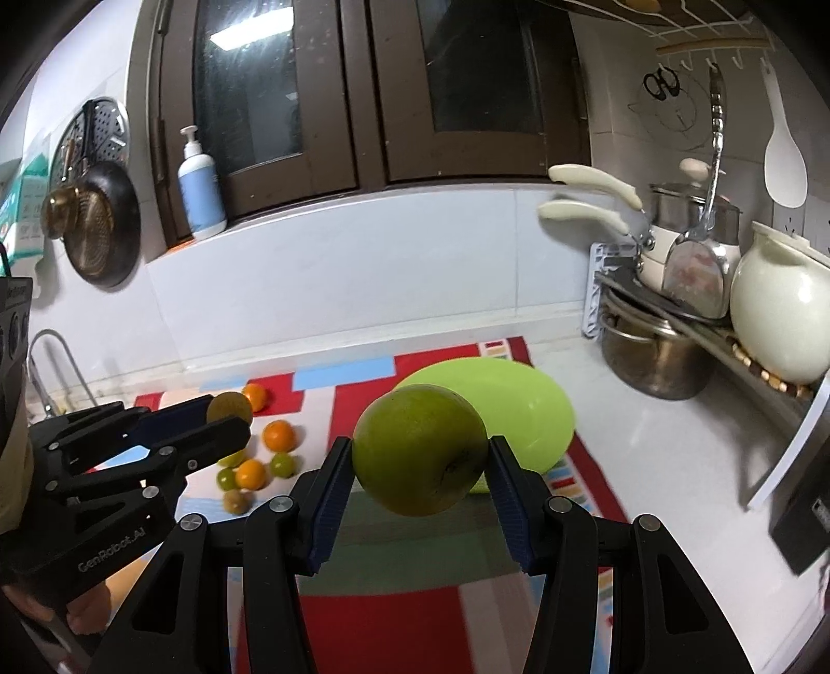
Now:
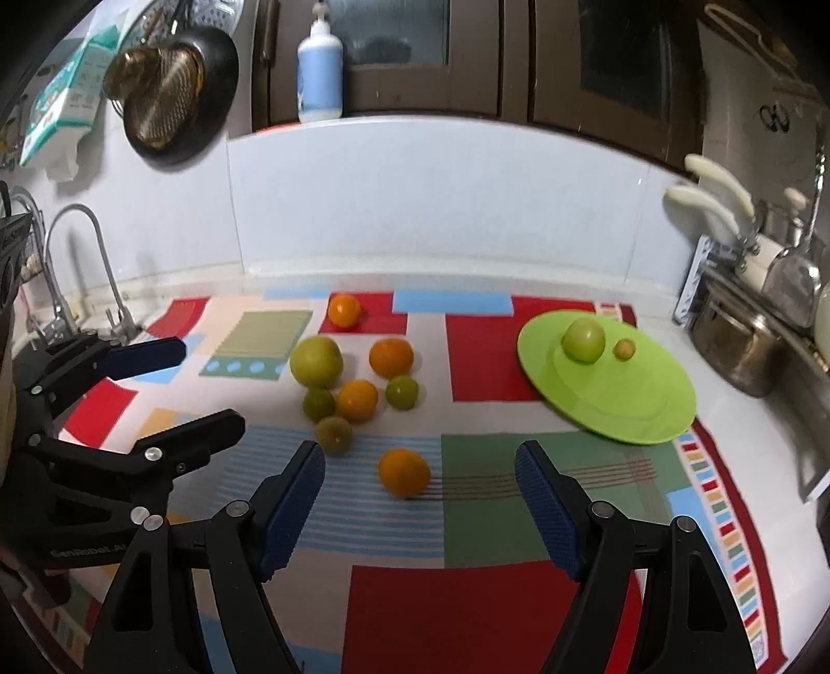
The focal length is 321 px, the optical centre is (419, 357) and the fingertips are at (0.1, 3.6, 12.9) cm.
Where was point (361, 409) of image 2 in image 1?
[253, 482]
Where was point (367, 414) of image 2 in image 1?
[258, 485]
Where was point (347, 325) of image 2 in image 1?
[257, 409]
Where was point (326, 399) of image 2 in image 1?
[229, 475]
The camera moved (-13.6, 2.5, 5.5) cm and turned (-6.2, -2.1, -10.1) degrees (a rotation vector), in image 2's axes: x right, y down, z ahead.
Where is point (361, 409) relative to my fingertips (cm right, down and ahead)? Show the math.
In image 1: (253, 482)
Lens distortion: too large to triangulate
Estimated depth ≈ 24.8 cm
Right of the camera ≈ -4.6 cm
Down from the camera ≈ 4.2 cm
From the fingertips = (right, down, depth) - fingertips = (-4.6, 4.2, 24.8) - (0.1, 3.6, 12.9) = (-4.7, 0.6, 11.9) cm
Would the fingertips close on that exact spot? no
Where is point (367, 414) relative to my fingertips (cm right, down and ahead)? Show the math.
In image 1: (258, 485)
Lens distortion: too large to triangulate
Estimated depth ≈ 25.0 cm
Right of the camera ≈ -4.2 cm
Down from the camera ≈ 4.6 cm
From the fingertips = (right, down, depth) - fingertips = (-4.2, 4.6, 25.0) - (0.1, 3.6, 12.9) = (-4.3, 1.0, 12.1) cm
Would the fingertips close on that exact spot? no
